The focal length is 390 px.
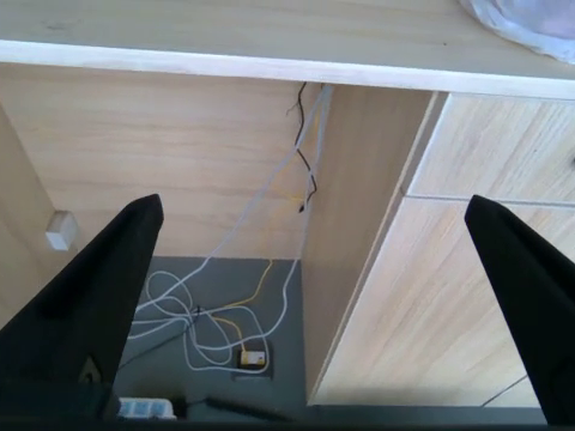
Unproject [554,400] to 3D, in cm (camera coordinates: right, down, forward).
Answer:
(5.9, 4.1, 8.8)

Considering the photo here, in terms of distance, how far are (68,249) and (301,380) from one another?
0.783 meters

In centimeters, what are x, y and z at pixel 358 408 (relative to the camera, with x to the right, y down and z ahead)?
(18.7, 50.6, 104.3)

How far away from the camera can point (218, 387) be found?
1083 millimetres

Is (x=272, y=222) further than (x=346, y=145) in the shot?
Yes

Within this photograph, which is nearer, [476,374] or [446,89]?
[446,89]

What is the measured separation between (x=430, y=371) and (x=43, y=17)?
2.894 feet

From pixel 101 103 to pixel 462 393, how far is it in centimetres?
108.1

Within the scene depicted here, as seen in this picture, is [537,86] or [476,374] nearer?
[537,86]

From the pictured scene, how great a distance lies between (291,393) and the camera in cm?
108.2

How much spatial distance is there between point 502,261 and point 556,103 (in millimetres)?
323

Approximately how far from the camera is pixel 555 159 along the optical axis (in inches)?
15.97

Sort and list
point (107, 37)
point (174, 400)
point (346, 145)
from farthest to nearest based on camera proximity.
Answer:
point (174, 400) → point (346, 145) → point (107, 37)

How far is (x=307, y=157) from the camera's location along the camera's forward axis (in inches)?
39.58

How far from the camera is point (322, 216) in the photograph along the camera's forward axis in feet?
3.061

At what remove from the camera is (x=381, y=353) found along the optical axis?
77.0 cm

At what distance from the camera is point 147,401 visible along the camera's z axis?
3.179 ft

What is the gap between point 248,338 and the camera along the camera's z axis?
115.7 centimetres

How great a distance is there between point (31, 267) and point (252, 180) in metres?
0.608

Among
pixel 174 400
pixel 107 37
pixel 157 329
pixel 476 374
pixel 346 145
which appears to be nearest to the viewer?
pixel 107 37

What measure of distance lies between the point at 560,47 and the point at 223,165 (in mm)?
783

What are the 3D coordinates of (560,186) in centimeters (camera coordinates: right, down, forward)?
(29.6, -3.2, 43.5)

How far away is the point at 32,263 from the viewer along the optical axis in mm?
1035
